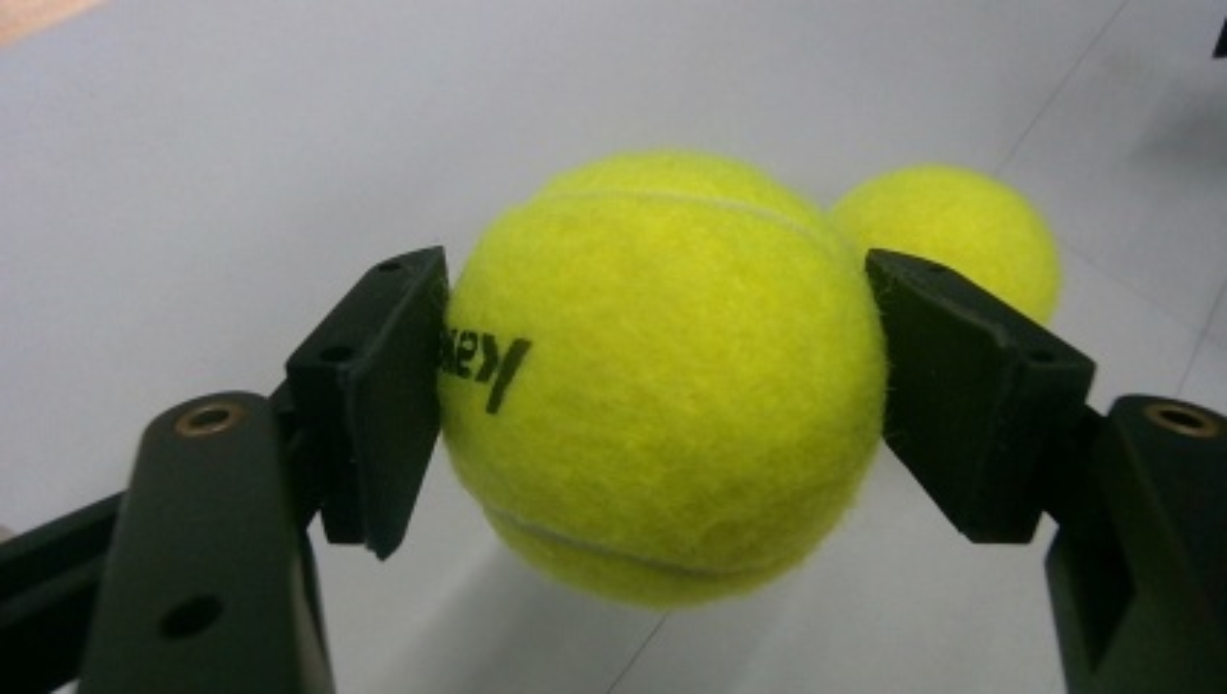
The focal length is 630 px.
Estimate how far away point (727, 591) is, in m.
0.10
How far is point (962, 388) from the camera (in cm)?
8.5
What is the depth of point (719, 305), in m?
0.08
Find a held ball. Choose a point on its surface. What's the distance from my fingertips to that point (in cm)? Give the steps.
Where the fingertips would meet: pixel (640, 319), depth ≈ 10.8 cm
Held ball: pixel (959, 226), depth ≈ 15.4 cm
Ahead = object depth - fingertip depth = 15.4 - 10.8 = 4.6 cm
Right of the fingertips ≈ 8.0 cm
Down from the fingertips ≈ -2.5 cm
Distance = √(ahead² + right² + down²) = √(4.6² + 8.0² + (-2.5)²) = 9.6 cm
